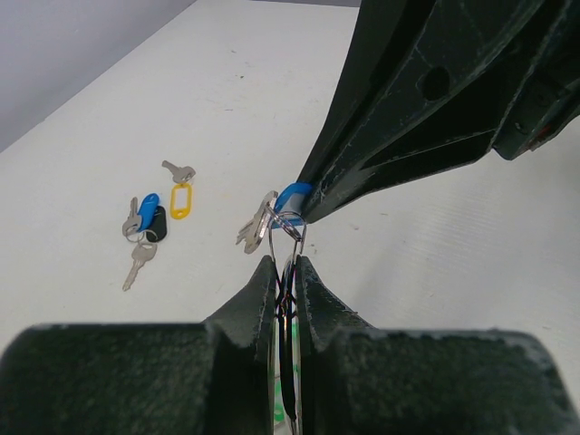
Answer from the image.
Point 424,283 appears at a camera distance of 28 centimetres.
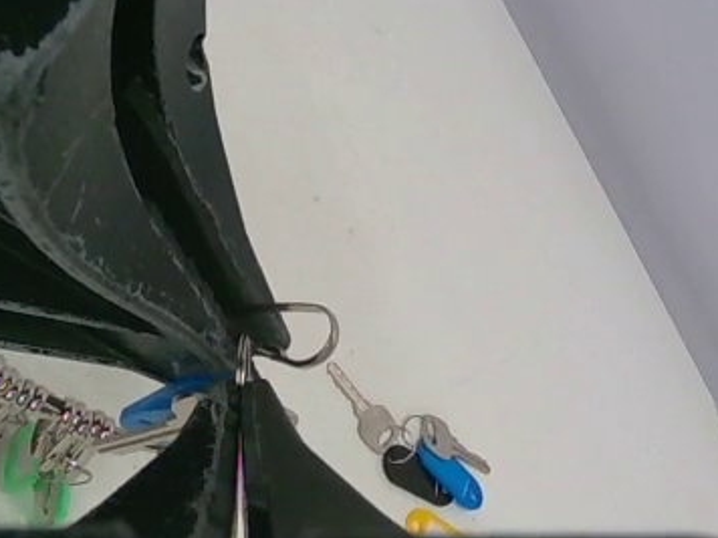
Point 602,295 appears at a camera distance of 60 centimetres.
